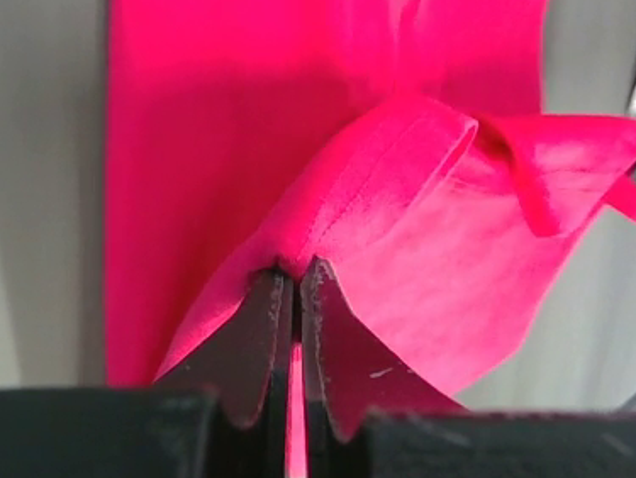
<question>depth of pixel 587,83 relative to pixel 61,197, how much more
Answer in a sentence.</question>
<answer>Pixel 587,83 sits deeper in the scene than pixel 61,197, by 18.3 cm.</answer>
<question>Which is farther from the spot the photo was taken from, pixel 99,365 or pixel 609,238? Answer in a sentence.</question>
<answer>In terms of distance to the camera, between pixel 99,365 and pixel 609,238 the larger belongs to pixel 609,238.</answer>
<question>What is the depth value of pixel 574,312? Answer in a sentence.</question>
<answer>Measured from the camera, pixel 574,312 is 47.5 cm away.</answer>
